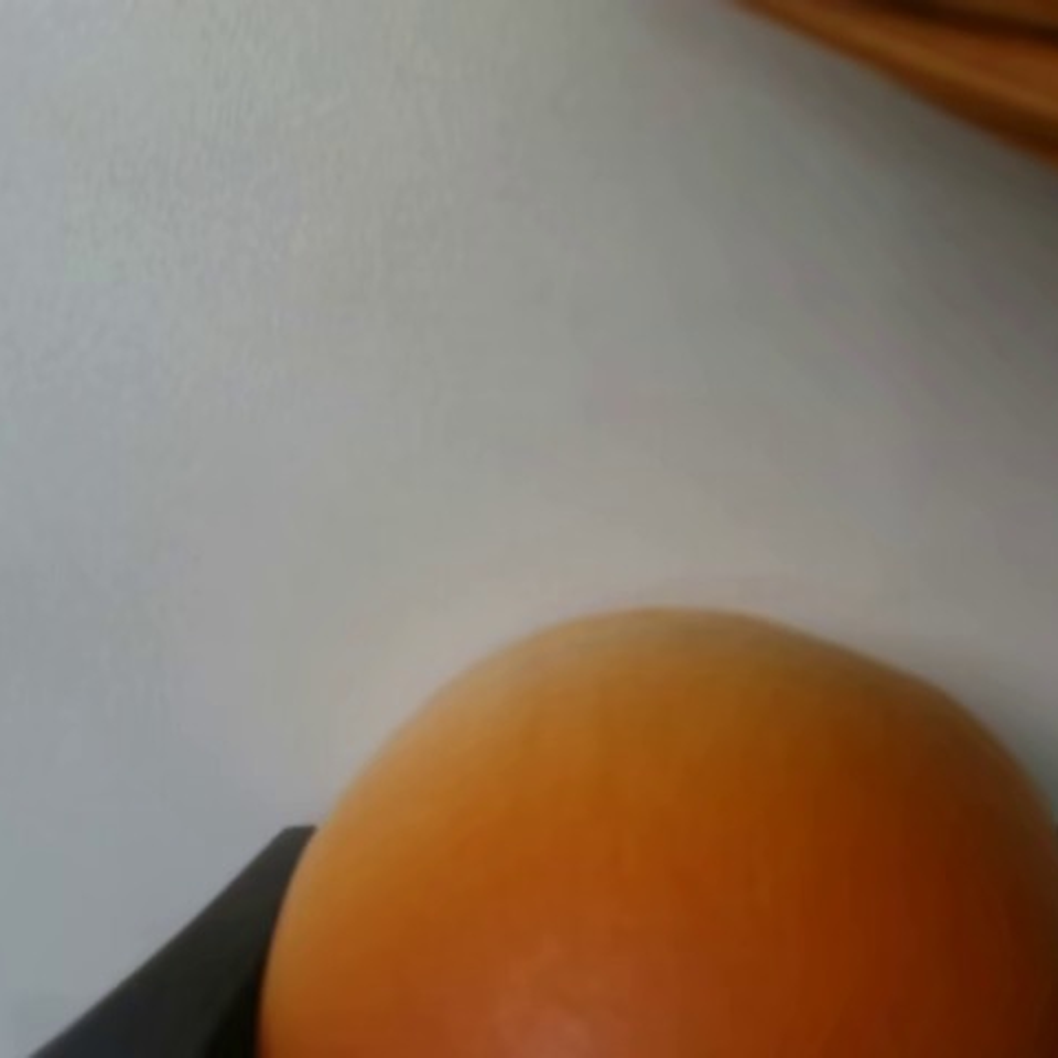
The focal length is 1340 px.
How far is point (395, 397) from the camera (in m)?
0.11
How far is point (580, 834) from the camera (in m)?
0.09
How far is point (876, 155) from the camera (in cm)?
11.1
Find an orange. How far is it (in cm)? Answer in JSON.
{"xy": [664, 836], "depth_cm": 8.7}
